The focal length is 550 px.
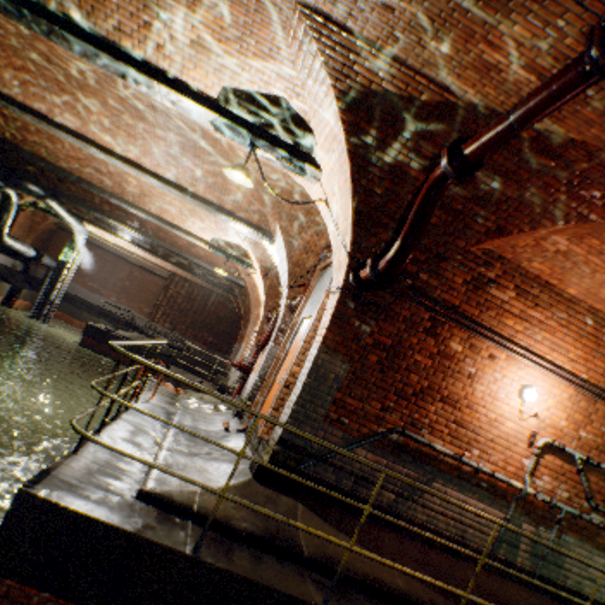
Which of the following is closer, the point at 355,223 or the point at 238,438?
the point at 355,223

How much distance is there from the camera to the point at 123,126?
10869 millimetres

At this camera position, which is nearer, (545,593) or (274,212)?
(545,593)

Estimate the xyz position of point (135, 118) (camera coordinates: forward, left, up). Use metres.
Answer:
(10.33, 2.98, 3.24)

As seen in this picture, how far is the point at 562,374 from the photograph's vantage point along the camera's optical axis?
7.67 meters

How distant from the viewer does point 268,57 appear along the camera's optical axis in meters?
6.18

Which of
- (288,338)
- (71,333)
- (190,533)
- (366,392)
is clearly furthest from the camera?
(71,333)

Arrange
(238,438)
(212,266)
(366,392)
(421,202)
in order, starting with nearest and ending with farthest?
1. (421,202)
2. (366,392)
3. (238,438)
4. (212,266)

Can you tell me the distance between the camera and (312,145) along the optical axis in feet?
23.6

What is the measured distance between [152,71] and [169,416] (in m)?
6.46

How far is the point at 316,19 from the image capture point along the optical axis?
17.4 feet

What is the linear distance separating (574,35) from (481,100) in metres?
1.40

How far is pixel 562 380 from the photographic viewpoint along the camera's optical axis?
7613 millimetres

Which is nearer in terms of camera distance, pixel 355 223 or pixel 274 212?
pixel 355 223

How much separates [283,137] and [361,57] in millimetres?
2006

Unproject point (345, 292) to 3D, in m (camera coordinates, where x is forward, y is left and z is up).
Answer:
(6.90, -0.54, 0.10)

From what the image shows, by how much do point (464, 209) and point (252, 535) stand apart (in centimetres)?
427

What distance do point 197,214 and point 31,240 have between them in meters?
24.4

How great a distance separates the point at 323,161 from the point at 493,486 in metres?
4.94

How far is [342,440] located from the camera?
7.07m

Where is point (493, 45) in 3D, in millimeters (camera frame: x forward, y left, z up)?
(4532, -1504, 1983)

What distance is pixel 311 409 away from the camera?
684 centimetres

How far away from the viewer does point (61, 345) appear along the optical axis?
37413 mm
